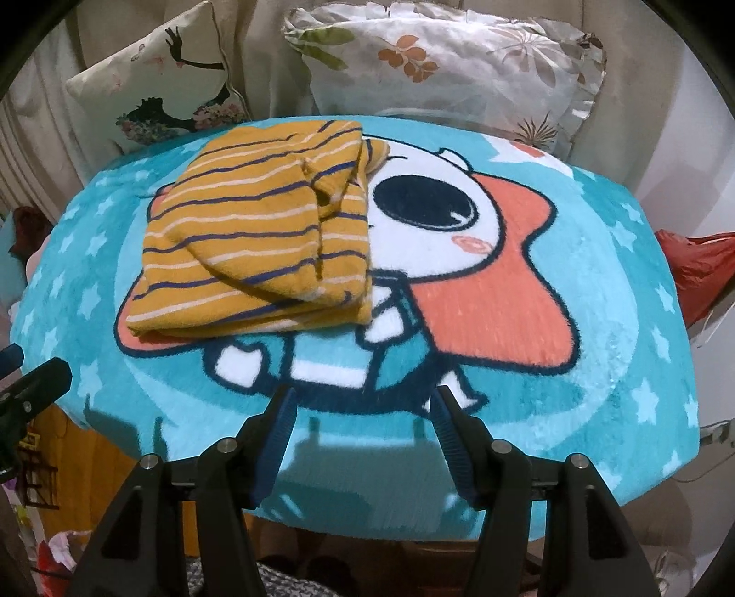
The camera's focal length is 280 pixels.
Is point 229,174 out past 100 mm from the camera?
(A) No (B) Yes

B

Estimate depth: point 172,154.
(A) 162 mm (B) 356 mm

B

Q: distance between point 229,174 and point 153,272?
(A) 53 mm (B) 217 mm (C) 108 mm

C

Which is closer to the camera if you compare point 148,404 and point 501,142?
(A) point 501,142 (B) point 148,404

B

